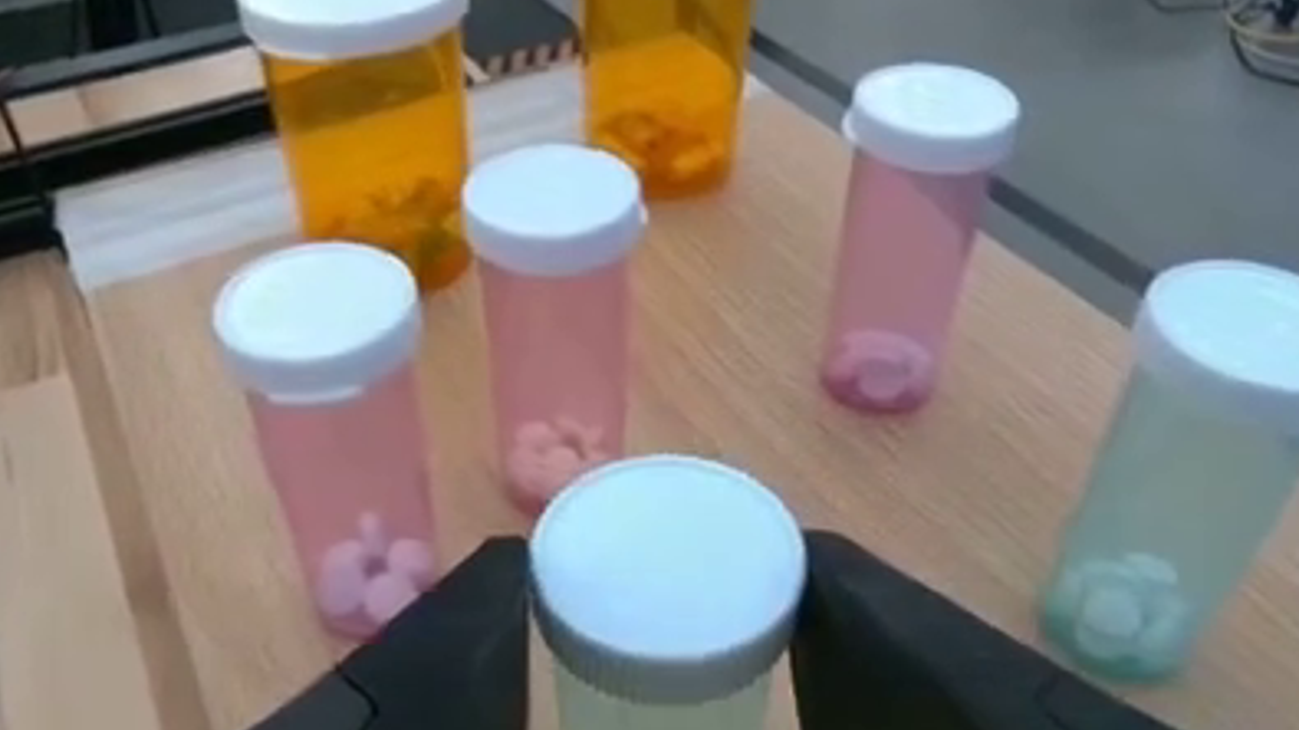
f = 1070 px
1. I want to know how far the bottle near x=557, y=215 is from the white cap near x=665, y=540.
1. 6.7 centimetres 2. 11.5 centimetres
1
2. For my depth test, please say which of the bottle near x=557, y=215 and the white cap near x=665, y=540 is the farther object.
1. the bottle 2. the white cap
1
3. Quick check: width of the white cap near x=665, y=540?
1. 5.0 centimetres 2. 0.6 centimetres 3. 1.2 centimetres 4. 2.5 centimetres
4
